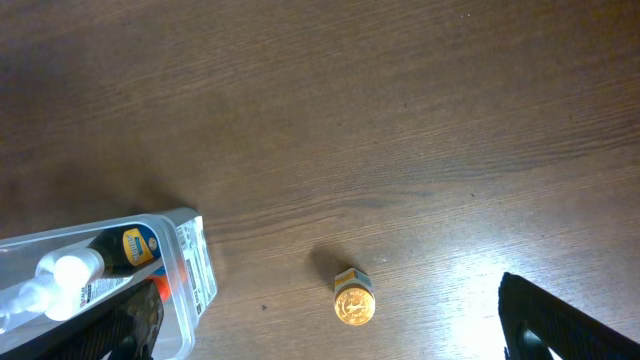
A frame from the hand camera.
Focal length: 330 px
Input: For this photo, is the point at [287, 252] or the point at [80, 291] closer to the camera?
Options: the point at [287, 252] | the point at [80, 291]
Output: the point at [80, 291]
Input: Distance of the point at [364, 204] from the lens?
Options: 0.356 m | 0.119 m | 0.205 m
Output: 0.356 m
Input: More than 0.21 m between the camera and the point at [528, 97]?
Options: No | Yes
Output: Yes
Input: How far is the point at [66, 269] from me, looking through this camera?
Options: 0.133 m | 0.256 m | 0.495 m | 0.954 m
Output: 0.256 m
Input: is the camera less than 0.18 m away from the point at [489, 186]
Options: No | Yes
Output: No
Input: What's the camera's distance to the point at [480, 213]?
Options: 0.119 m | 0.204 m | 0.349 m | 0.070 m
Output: 0.349 m
